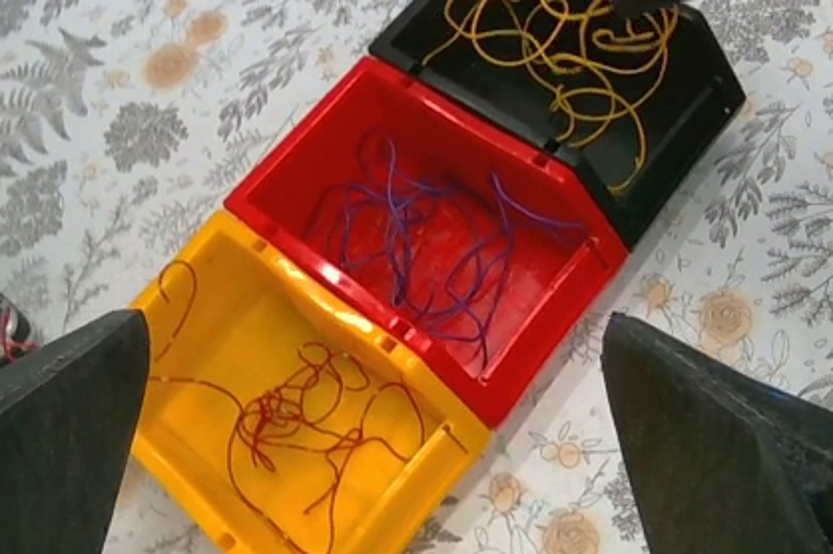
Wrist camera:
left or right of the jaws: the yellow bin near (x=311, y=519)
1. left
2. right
1

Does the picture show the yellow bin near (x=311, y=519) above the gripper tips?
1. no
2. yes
1

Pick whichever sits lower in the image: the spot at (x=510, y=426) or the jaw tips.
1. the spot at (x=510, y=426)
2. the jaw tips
1

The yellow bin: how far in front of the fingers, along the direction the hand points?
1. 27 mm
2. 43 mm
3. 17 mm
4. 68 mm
4

